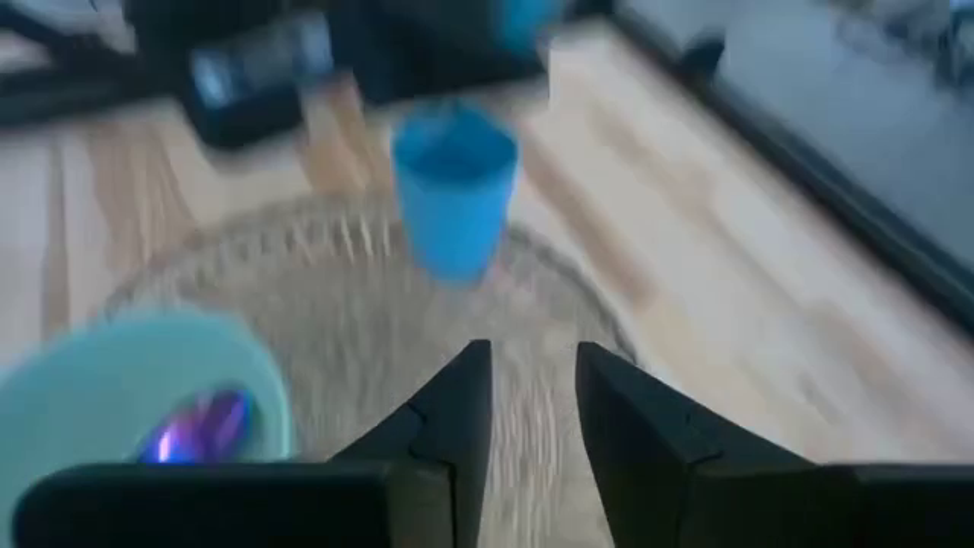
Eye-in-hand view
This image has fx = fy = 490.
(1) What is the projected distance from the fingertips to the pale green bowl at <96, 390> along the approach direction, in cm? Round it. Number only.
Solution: 12
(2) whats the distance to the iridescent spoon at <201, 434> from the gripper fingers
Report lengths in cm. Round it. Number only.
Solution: 21
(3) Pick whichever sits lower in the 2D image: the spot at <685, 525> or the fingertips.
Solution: the spot at <685, 525>
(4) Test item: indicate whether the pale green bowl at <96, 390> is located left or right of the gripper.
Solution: left
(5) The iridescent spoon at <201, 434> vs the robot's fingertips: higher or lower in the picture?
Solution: lower
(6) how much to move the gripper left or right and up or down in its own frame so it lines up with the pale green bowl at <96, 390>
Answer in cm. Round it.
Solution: left by 22, down by 9
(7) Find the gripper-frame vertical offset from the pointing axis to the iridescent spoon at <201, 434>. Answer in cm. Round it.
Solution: down by 10
